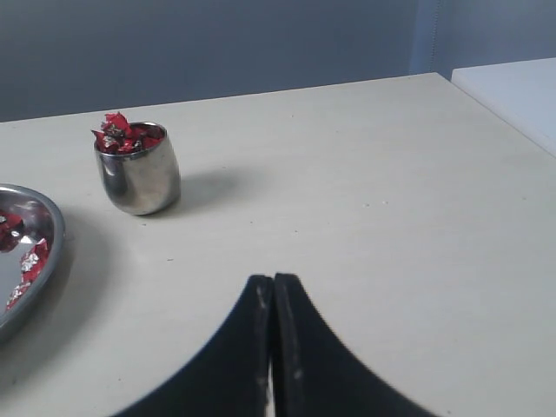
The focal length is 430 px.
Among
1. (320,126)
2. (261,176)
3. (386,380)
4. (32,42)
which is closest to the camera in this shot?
(386,380)

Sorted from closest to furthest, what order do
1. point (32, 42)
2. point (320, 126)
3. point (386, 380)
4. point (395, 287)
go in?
point (386, 380), point (395, 287), point (320, 126), point (32, 42)

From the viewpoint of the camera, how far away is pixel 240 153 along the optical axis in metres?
0.523

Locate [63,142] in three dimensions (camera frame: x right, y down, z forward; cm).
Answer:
(-28.2, -6.3, 57.2)

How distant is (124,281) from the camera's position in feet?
1.194

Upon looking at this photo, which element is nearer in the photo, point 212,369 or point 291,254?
point 212,369

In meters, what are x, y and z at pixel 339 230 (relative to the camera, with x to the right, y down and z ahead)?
(0.058, 0.037, 0.399)

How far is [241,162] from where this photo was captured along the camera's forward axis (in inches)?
19.94

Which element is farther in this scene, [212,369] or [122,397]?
[122,397]

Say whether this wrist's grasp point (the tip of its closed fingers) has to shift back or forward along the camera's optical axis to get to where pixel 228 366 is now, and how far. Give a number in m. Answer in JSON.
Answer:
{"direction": "back", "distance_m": 0.048}

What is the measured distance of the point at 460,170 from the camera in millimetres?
464

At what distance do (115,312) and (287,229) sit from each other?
16.3 centimetres

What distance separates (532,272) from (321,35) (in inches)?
24.42

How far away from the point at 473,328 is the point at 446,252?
0.077 metres

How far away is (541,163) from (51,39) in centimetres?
75.4

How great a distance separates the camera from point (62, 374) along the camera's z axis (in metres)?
0.297

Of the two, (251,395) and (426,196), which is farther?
(426,196)

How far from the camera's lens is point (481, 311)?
1.044 feet

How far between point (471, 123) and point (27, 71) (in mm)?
723

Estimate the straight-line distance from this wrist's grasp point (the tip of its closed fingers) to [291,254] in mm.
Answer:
258

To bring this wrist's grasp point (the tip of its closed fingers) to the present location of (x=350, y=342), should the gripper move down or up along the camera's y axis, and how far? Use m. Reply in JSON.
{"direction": "down", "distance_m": 0.075}

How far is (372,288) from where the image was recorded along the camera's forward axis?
34.1 cm

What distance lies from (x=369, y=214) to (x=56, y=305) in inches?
11.16

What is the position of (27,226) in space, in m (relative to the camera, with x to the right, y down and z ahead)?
(-0.242, 0.035, 0.419)

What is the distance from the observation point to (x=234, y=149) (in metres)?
0.532

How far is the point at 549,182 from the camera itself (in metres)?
0.439

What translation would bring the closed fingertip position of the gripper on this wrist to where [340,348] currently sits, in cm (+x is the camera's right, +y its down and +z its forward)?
(1.3, -0.2, -4.0)
